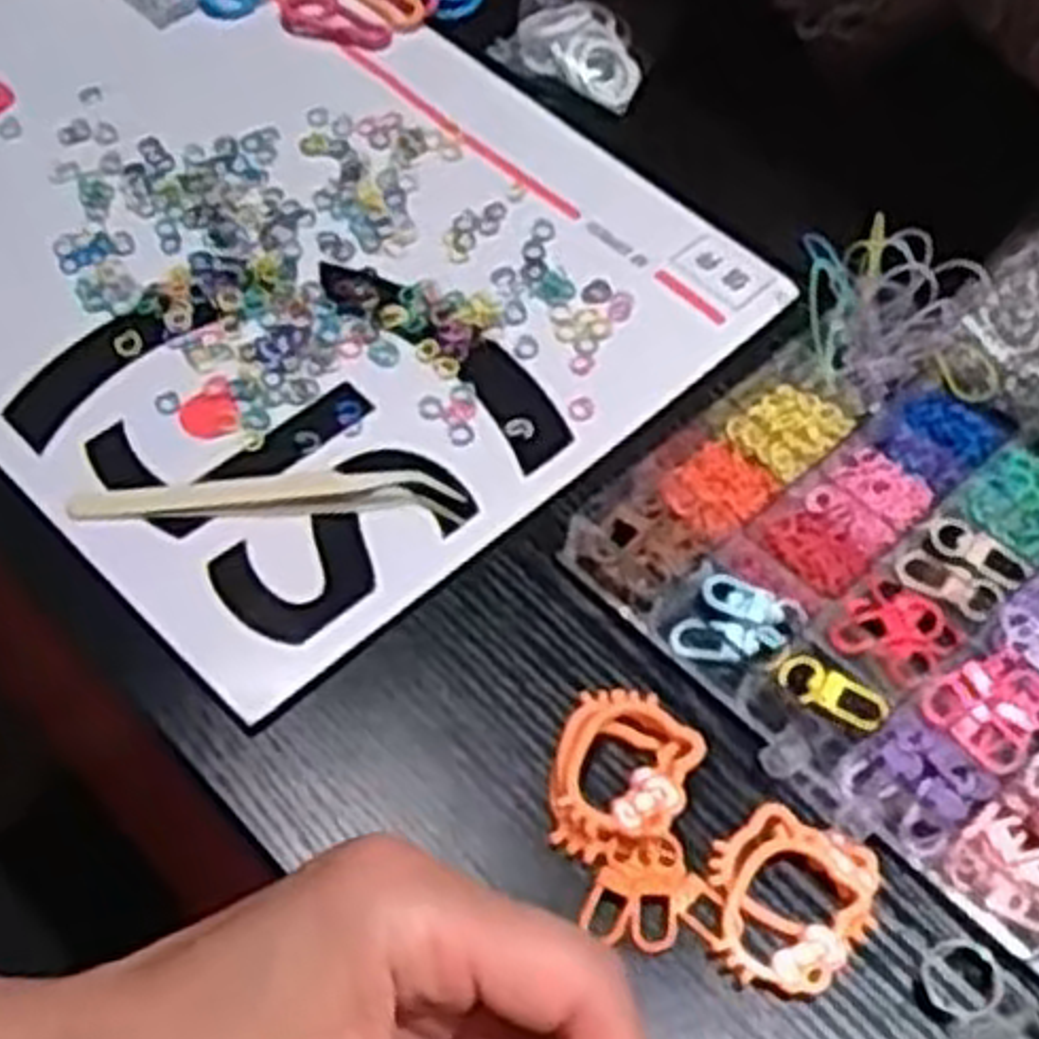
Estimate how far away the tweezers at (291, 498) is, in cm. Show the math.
Edges: (72, 498), (463, 498)
Actual span across the view ~ 12.2 cm
Apparent span = 463 - 72 = 391 px
Focal length ~ 1490 px
Distance from the camera = focal length * actual span / apparent span = 1490 * 12.2 / 391 = 46.5 cm
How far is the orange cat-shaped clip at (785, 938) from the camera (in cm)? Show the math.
Edges: (785, 805), (786, 999)
Actual span across the view ~ 5.2 cm
Apparent span = sqrt((786 - 785)**2 + (999 - 805)**2) = 194 px
Distance from the camera = focal length * actual span / apparent span = 1490 * 5.2 / 194 = 39.9 cm
